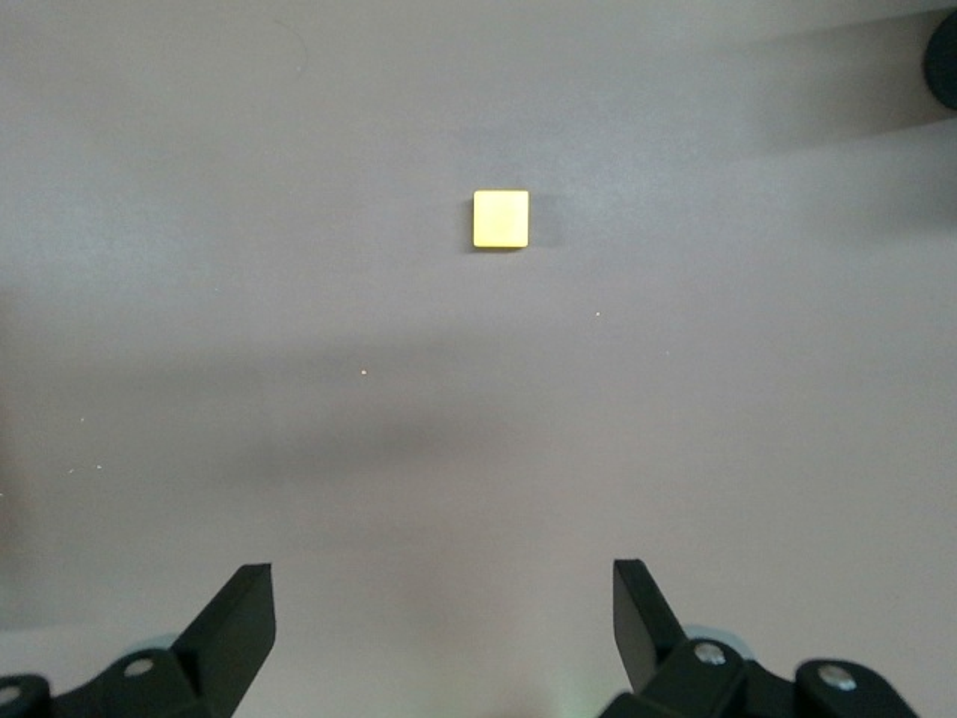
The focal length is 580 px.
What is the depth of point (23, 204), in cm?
57.9
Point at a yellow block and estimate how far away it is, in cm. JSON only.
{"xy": [500, 228], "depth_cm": 52.9}
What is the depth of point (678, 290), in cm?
57.8
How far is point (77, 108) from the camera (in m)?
0.560
